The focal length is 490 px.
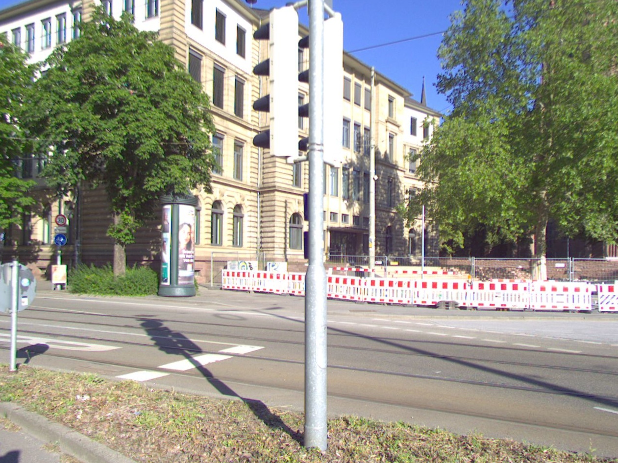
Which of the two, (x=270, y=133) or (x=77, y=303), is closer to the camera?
(x=270, y=133)

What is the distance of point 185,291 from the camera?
2142 centimetres

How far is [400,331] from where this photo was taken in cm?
1152

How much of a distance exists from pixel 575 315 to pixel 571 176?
1228 cm

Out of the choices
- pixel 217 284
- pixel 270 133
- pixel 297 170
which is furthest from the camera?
pixel 297 170

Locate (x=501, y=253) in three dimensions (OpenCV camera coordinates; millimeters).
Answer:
(31066, 3408, 78642)

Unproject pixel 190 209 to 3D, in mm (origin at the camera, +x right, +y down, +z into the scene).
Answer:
(-5294, -935, 21906)

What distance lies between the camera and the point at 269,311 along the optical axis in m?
17.1

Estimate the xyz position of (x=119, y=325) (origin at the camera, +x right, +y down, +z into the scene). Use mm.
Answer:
(-4537, 2189, 11643)

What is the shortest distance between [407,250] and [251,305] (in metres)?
38.2

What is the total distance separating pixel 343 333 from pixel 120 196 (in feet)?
50.6

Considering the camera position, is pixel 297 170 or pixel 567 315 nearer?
pixel 567 315

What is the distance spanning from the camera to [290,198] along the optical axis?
123ft

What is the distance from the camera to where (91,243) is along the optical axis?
3164cm

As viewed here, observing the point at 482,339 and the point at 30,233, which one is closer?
the point at 482,339

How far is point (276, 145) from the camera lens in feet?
12.1

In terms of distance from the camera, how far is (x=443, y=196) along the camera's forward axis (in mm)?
30254

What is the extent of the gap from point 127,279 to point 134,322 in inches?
407

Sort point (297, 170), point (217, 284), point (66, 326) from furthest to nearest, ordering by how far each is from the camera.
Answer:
point (297, 170) > point (217, 284) > point (66, 326)

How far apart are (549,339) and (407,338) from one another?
3009mm

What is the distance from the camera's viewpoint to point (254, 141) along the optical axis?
11.9 feet

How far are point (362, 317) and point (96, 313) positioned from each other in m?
7.90

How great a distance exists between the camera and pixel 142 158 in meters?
21.2
